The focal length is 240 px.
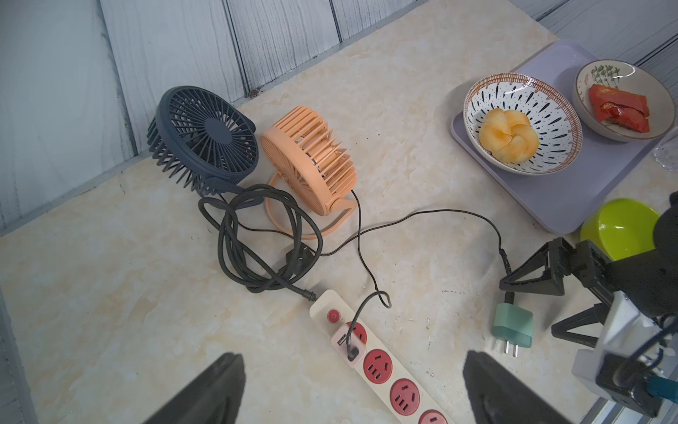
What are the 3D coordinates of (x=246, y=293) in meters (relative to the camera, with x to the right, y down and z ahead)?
(-0.148, 0.093, 0.347)

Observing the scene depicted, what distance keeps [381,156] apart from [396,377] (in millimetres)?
318

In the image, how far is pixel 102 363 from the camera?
0.32 m

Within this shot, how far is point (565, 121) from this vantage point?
0.42 m

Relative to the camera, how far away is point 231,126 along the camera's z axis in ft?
1.13

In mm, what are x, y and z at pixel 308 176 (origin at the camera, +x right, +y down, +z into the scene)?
(-44, -51, 265)

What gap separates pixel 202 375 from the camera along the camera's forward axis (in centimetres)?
7.9

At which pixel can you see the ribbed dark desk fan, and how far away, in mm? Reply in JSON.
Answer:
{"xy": [203, 138], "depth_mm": 302}

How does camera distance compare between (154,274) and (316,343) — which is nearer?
(316,343)

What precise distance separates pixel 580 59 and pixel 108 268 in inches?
37.66

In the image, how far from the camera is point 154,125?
0.30 metres

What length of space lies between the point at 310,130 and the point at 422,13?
499 millimetres

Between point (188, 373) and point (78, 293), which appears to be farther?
point (78, 293)

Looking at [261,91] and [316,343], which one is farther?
[261,91]

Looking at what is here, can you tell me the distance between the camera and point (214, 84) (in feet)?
1.37

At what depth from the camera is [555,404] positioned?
31.6cm

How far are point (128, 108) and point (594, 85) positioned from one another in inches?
32.17

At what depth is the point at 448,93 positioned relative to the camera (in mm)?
476
